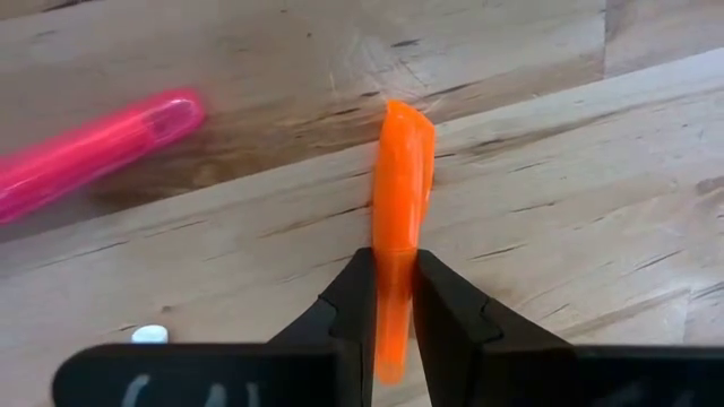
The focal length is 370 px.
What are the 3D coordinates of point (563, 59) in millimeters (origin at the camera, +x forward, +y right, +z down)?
(92, 51, -38)

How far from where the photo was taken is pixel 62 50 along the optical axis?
0.072m

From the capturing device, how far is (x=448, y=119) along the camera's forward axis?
9.3cm

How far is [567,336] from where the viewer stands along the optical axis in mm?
132

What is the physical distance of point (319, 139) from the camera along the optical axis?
8.9cm

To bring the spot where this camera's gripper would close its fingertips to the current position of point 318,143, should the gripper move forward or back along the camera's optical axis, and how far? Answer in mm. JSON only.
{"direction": "back", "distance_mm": 21}

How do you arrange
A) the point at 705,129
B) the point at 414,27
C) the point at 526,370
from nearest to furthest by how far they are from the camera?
the point at 526,370, the point at 414,27, the point at 705,129

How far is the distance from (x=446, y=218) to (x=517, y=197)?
2.2 centimetres

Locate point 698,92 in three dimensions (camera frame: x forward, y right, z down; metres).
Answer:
(0.104, 0.095, -0.033)

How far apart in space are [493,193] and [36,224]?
114mm

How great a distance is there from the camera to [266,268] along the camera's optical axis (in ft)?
0.324

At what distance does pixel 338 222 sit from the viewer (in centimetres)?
9.8

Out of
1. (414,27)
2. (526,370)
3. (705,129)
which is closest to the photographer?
(526,370)

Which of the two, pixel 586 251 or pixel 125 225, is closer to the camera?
pixel 125 225

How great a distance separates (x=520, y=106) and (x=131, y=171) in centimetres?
9.7

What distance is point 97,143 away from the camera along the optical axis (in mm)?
77

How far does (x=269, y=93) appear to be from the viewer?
8.3 centimetres

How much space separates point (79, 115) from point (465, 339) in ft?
0.295

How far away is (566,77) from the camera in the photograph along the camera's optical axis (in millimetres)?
94

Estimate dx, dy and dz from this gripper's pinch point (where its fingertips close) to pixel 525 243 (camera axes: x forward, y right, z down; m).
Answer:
(0.003, 0.039, -0.008)

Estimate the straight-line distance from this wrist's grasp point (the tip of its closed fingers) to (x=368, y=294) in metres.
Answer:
0.034

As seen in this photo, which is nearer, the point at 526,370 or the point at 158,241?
the point at 526,370

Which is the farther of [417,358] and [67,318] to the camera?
[417,358]

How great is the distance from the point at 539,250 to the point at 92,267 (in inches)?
4.90

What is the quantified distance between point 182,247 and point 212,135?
3.0 cm

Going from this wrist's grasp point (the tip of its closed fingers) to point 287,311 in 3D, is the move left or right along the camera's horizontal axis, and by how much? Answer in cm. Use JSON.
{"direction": "left", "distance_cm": 3.2}

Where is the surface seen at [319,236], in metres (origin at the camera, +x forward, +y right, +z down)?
(0.098, -0.012, 0.008)
